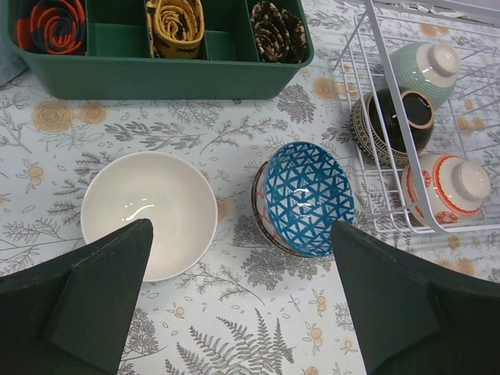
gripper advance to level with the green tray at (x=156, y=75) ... 21.2 centimetres
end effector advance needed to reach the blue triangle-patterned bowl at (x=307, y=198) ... 13.9 centimetres
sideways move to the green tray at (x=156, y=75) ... left: 9.1 centimetres
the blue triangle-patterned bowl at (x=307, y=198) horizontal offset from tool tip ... right: 7.4 centimetres
